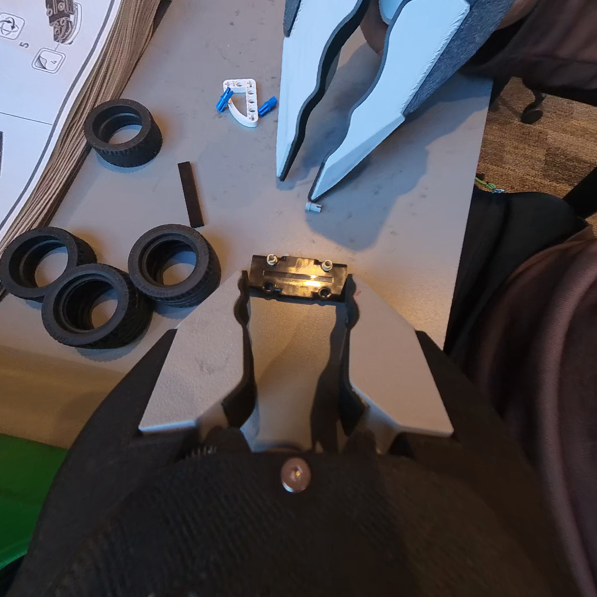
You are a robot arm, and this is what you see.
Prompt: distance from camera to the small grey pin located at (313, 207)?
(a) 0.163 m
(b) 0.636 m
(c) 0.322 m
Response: (a) 0.163 m

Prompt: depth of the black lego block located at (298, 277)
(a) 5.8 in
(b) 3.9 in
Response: (a) 5.8 in

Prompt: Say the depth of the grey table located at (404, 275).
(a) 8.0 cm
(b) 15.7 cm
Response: (b) 15.7 cm

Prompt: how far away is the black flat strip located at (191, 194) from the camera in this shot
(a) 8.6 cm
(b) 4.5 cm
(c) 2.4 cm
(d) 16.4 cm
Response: (d) 16.4 cm

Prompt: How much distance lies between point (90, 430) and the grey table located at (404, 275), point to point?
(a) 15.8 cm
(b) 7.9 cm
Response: (a) 15.8 cm

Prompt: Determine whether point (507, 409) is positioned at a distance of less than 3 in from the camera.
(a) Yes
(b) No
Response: (b) No

